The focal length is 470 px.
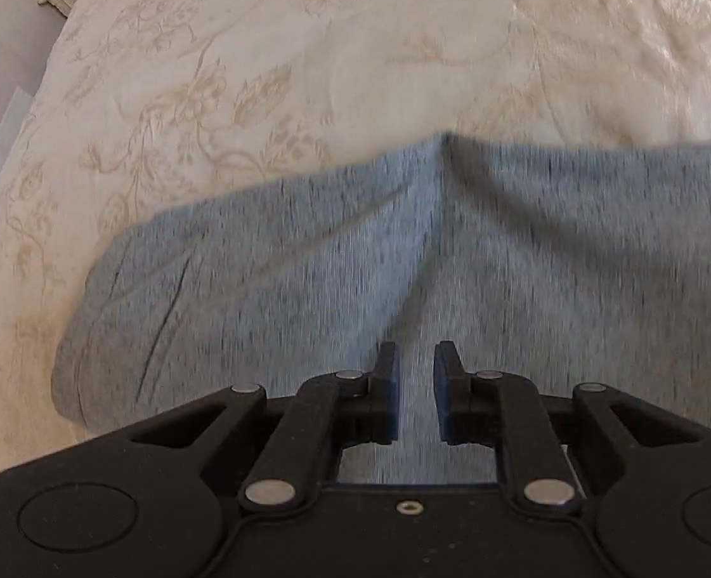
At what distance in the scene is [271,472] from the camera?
68mm

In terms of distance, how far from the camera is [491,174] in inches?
9.83

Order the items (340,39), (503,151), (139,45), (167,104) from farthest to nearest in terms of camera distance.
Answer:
1. (139,45)
2. (167,104)
3. (340,39)
4. (503,151)

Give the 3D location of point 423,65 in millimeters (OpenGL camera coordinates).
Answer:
(44, 152, -294)

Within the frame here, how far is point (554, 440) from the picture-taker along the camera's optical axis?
0.073 meters

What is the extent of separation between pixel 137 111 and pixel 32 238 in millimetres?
187

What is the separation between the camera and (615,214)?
0.716 ft

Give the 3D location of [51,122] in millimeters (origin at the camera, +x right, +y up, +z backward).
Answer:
(-417, 205, -508)

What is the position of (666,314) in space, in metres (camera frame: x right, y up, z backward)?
(0.152, -0.016, -0.196)

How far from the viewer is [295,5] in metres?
0.372

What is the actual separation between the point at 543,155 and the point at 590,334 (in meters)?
0.104

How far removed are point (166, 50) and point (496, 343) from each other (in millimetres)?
446

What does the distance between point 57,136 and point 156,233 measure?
305 mm

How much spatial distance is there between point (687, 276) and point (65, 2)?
1.901 m

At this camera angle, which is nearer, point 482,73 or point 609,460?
point 609,460

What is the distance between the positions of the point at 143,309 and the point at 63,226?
191 millimetres

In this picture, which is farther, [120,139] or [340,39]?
[120,139]

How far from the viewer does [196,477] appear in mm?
65

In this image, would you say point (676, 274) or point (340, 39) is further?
point (340, 39)

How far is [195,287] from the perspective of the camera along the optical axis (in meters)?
0.300

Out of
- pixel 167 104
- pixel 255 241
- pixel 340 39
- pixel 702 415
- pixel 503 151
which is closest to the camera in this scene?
pixel 702 415

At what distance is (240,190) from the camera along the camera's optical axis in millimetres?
313

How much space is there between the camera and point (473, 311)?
0.234 meters
